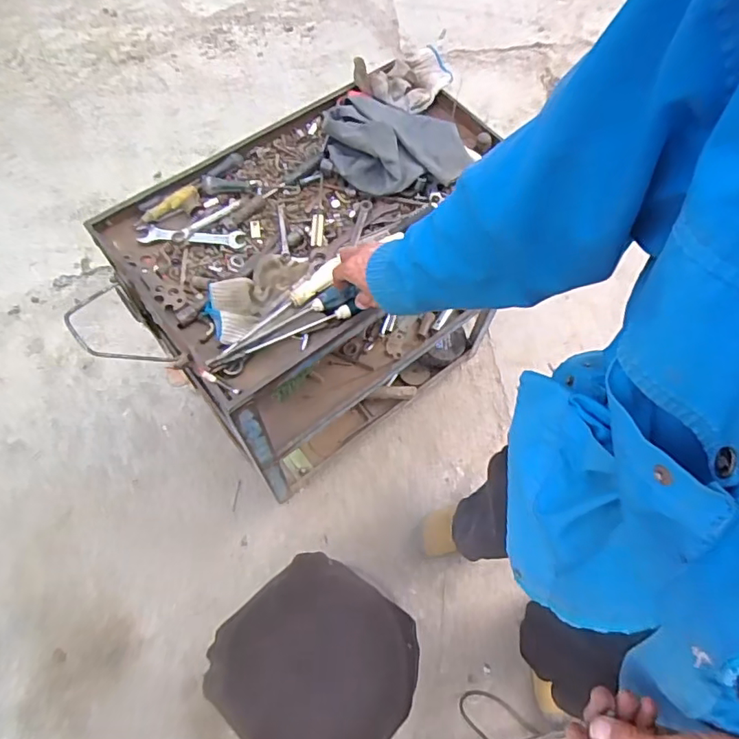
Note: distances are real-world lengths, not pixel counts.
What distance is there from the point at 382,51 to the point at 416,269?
1.861 meters

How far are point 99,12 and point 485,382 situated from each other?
7.405 ft

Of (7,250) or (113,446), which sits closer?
(113,446)

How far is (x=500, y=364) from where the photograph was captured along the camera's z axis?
58.65 inches

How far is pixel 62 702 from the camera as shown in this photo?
1286mm

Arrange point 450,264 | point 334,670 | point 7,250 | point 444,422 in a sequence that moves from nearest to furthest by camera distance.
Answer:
1. point 450,264
2. point 334,670
3. point 444,422
4. point 7,250

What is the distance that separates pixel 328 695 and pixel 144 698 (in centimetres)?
70.9

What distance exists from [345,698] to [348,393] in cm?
51.7

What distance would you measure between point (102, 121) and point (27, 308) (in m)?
0.782

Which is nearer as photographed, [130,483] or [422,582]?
[422,582]

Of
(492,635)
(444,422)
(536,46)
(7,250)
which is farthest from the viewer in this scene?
(536,46)

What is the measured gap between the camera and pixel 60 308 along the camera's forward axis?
67.91 inches

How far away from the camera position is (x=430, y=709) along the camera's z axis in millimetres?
1214

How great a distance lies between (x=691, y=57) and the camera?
0.222 m

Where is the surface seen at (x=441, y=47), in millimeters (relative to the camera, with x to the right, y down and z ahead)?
(263, -1178, 1975)

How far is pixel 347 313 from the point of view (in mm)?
795

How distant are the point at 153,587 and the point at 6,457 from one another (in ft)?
1.951

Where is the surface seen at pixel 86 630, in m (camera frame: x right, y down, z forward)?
(-0.697, 0.645, 1.331)

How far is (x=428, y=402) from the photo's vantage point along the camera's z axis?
4.857 feet

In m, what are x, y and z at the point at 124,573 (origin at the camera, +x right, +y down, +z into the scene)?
(-0.625, 0.522, 1.377)

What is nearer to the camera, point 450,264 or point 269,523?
point 450,264

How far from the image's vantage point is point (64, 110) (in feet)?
6.736

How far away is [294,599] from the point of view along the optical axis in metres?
0.889
